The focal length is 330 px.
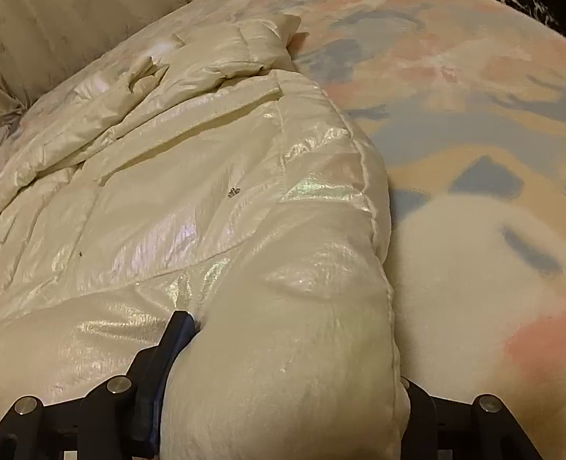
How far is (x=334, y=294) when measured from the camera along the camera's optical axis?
0.303 feet

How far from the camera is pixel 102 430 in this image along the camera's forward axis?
0.06m

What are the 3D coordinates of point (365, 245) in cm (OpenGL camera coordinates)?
(3.1, -0.6, -12.0)

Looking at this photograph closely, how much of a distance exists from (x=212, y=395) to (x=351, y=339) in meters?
0.04

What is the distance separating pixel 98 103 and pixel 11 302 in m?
0.28

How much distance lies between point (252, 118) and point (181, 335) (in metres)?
0.22

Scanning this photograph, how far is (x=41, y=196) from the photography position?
1.121 ft

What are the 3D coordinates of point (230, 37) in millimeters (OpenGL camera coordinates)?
(-63, 253, -372)

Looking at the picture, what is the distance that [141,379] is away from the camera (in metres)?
0.08

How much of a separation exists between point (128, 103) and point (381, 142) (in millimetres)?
306

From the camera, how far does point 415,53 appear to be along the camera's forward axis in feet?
1.03

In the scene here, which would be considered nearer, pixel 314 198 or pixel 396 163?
pixel 314 198

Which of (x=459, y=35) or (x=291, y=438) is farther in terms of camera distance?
(x=459, y=35)

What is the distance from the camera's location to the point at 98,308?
183 mm

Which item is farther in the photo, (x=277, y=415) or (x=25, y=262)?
(x=25, y=262)

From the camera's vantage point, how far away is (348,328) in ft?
0.27

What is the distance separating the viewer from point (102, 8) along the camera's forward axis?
4.092ft

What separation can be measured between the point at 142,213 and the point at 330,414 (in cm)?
21.8

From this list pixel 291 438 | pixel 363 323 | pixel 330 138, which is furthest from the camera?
pixel 330 138

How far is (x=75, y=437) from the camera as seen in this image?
0.06 meters

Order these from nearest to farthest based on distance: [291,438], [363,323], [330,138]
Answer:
[291,438], [363,323], [330,138]

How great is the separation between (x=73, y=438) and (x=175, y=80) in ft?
1.22

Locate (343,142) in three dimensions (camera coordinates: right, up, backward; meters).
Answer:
(0.038, 0.053, -0.194)
